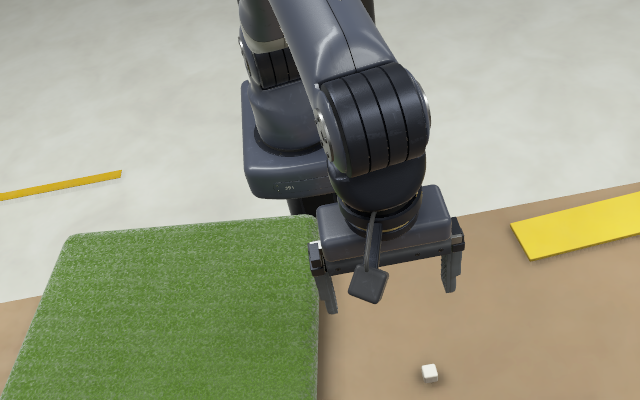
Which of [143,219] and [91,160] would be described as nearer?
[143,219]

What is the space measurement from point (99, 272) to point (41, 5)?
3.442 m

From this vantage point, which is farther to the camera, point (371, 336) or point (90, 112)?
point (90, 112)

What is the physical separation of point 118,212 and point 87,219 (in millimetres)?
129

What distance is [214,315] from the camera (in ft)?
2.830

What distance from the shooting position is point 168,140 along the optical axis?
2554mm

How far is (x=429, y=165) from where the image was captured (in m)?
2.201

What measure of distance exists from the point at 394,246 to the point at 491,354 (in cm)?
42.2

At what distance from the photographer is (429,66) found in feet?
8.642

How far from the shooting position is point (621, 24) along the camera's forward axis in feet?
8.627

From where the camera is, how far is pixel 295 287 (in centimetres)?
87.5

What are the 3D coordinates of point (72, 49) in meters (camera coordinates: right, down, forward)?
(-1.436, -0.873, 3.260)

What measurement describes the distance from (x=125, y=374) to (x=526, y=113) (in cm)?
197.8

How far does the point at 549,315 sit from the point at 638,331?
119 millimetres

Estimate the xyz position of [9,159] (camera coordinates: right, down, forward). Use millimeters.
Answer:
(-1458, -190, 2638)

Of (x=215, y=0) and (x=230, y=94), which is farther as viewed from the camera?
(x=215, y=0)

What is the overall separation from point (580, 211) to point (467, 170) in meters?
1.218

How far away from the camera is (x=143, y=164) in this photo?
246.7cm

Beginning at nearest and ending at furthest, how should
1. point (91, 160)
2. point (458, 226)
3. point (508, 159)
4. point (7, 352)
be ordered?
point (458, 226), point (7, 352), point (508, 159), point (91, 160)

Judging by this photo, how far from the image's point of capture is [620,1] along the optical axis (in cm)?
275.6

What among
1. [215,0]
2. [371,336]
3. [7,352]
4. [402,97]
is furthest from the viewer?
[215,0]

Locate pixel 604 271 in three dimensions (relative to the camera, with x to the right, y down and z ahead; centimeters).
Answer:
(44.3, 11.1, 87.5)

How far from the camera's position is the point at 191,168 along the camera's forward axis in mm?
2401
